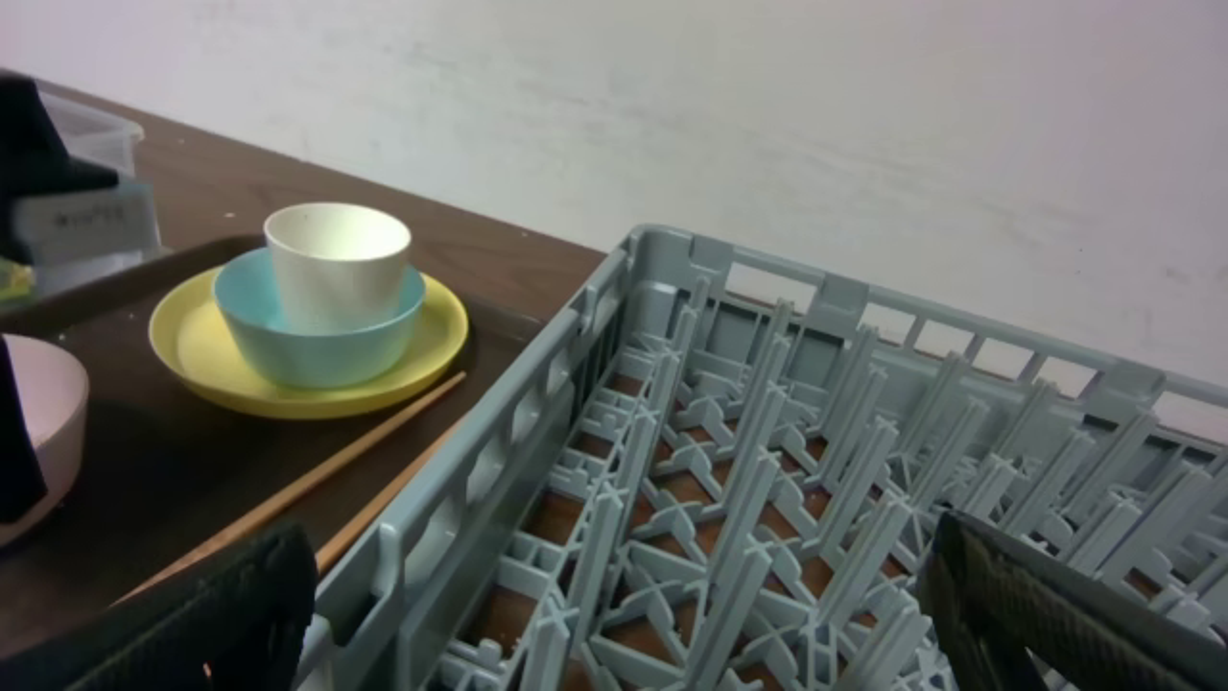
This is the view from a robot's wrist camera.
The direct distance between the light blue bowl @ (334,361) and the white bowl @ (52,382) works out to 122 millimetres.
The small white cup measures 67 millimetres across.
